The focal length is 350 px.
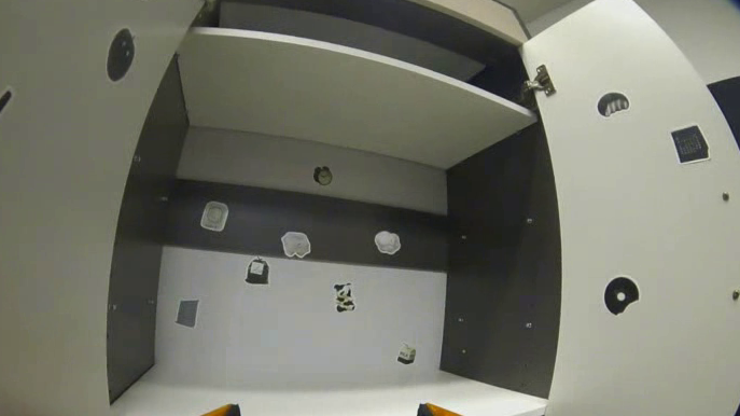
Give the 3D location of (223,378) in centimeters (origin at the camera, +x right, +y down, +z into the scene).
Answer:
(-20.3, 26.8, 39.4)

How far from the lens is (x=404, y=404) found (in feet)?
1.14

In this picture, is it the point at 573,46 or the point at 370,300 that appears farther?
the point at 370,300

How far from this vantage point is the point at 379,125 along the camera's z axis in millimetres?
525

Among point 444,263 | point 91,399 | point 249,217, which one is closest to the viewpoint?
point 91,399

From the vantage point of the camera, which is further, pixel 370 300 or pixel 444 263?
pixel 444 263

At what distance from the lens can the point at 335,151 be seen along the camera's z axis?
0.59 metres

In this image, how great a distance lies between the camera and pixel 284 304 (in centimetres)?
48.5

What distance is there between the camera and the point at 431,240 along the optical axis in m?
0.61

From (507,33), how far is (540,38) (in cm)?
5.9

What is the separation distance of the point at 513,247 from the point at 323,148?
1.167 feet

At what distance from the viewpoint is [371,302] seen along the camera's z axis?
21.15 inches

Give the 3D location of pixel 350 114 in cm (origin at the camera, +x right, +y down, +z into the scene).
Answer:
(-2.6, -15.9, 49.8)

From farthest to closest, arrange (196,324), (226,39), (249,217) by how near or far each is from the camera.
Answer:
(249,217)
(196,324)
(226,39)

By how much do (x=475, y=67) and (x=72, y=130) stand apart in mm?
623

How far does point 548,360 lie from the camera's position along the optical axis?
0.35 m

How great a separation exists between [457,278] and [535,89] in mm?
379

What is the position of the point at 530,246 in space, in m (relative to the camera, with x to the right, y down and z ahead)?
(0.221, 0.051, 0.433)

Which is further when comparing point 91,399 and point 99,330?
point 99,330

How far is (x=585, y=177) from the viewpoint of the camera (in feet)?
1.18

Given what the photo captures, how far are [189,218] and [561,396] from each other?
1.894 ft

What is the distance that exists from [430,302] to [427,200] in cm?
20.8

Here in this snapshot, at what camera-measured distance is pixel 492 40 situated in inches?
19.34
